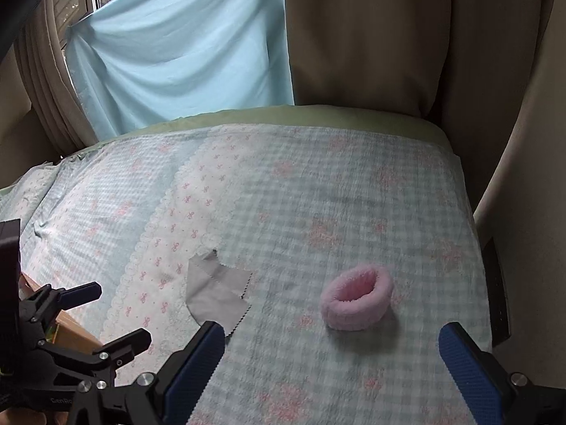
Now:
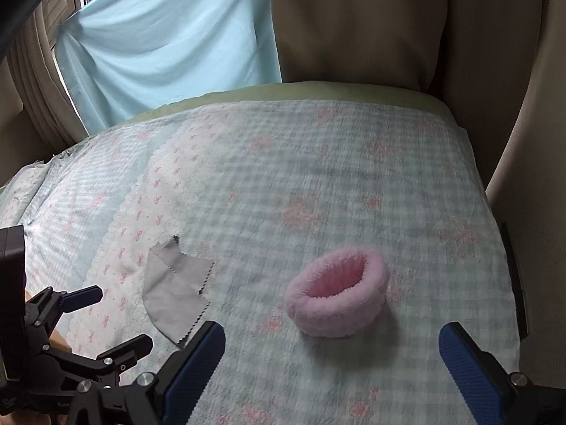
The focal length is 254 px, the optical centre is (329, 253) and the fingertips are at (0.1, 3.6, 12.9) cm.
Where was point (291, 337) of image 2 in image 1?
[319, 331]
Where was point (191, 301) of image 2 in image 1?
[234, 304]
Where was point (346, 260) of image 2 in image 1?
[363, 275]
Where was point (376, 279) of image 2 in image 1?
[385, 288]
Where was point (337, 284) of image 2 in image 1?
[356, 292]
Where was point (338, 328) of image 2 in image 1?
[357, 323]
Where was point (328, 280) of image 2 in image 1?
[350, 289]
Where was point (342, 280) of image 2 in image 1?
[359, 289]
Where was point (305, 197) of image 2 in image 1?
[326, 221]
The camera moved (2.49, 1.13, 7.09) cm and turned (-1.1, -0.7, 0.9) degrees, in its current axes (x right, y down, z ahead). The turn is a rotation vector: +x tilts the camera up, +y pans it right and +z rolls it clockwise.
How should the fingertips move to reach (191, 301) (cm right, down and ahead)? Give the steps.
In image 1: (234, 304)
Lens distortion: too large to triangulate
Depth by eye ~ 22.0 cm
Right of the camera ~ -13.7 cm
Down from the camera ~ 4.7 cm
Offset = (right, down, depth) - fingertips = (-13.7, 4.7, 22.0) - (0.1, 3.6, 12.9) = (-13.8, 1.1, 9.1) cm
Between the fingers? no
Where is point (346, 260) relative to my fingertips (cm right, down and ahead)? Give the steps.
In image 1: (363, 275)
Lens distortion: too large to triangulate
Depth by eye ~ 18.1 cm
Right of the camera = (x - centre x) * depth / focal length = (346 - 329) * 18.1 / 254 = 1.2 cm
Down from the camera = (y - centre y) * depth / focal length = (260 - 253) * 18.1 / 254 = 0.5 cm
Offset = (right, down, depth) - fingertips = (1.2, 0.5, 18.1) - (0.1, 3.6, 12.9) = (1.1, -3.1, 5.2) cm
Between the fingers? no
